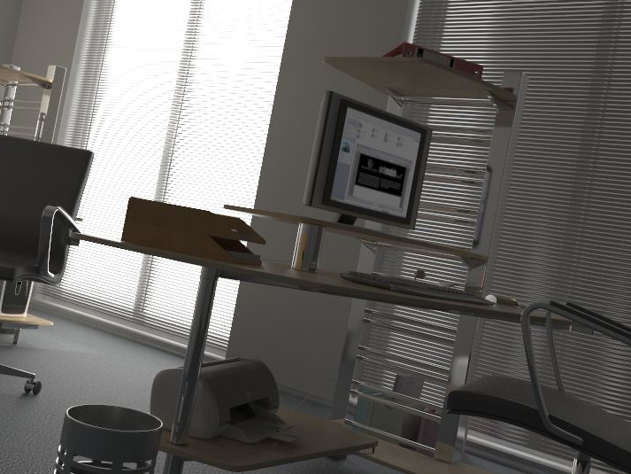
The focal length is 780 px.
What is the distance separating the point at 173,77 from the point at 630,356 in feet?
11.4

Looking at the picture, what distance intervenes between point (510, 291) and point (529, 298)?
10 cm

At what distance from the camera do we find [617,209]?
350 centimetres

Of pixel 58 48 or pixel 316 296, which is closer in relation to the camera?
pixel 316 296

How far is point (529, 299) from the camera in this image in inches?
145

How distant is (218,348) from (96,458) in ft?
10.3

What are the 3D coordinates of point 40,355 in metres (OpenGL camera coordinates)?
(-1.42, -0.61, -4.03)

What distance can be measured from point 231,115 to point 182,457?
331 centimetres

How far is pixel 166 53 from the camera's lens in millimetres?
5343

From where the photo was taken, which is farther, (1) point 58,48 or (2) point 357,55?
(1) point 58,48

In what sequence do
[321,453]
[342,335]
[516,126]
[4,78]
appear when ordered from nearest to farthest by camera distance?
[321,453] < [516,126] < [342,335] < [4,78]

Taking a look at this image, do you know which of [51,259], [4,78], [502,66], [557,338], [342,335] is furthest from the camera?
[4,78]

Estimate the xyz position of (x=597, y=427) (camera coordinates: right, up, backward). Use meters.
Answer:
(0.65, -0.44, -1.83)

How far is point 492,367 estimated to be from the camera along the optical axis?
3743 millimetres

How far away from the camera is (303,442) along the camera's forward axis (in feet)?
7.01

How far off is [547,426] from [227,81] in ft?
12.0

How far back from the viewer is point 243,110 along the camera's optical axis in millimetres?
4874

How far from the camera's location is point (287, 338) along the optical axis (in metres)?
4.36

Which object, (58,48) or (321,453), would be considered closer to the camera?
(321,453)

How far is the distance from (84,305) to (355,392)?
3084 mm

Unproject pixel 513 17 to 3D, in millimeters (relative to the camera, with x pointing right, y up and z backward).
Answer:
(980, 1086, -3890)

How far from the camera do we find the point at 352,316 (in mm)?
3129

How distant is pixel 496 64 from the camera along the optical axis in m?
3.92
